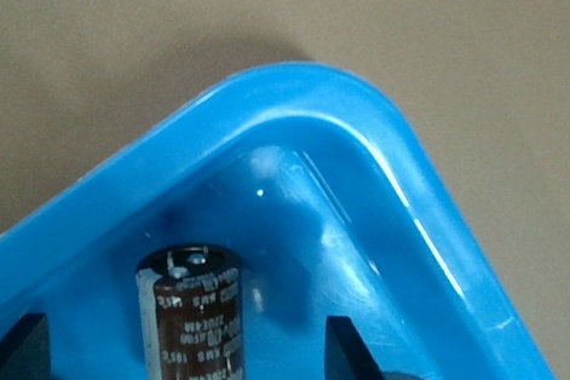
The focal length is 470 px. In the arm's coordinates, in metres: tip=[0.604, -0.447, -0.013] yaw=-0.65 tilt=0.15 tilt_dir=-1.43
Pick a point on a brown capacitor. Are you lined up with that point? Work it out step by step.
Brown capacitor: pixel (195, 353)
Where the gripper would land: (187, 341)
Gap right in the picture: about 0.001 m
Gap up in the picture: about 0.018 m, ignoring height (the point only appears below the landing spot because of the viewpoint)
Picture right, in the arm's axes = (cos(yaw), sin(yaw)) = (cos(-0.65), sin(-0.65)) = (0.796, -0.605)
Picture up, in the arm's axes = (-sin(yaw), cos(yaw)) = (0.605, 0.796)
Move = gap right * picture right + gap up * picture up = 0.001 * (0.796, -0.605) + 0.018 * (0.605, 0.796) = (0.012, 0.014) m
Target = tip + move = (0.604, -0.447) + (0.012, 0.014) = (0.616, -0.433) m
Distance to move = sqrt(0.012^2 + 0.014^2) = 0.018 m
Lined up (within 0.02 m)? 0.018 < 0.02, so yes
